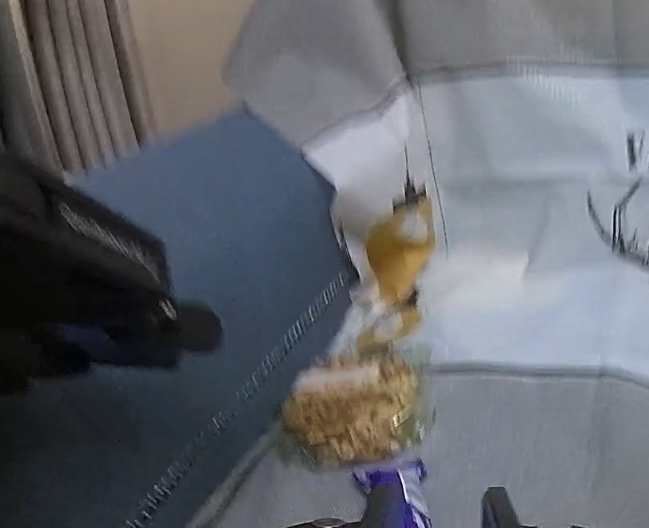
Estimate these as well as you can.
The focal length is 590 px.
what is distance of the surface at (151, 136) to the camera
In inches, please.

36.7 inches

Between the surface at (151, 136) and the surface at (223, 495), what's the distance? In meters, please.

0.734 meters

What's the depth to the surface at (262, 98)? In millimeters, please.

505 millimeters

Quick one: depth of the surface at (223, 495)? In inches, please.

12.7 inches

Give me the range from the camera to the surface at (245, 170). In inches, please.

15.7 inches

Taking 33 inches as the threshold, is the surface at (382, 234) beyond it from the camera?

no

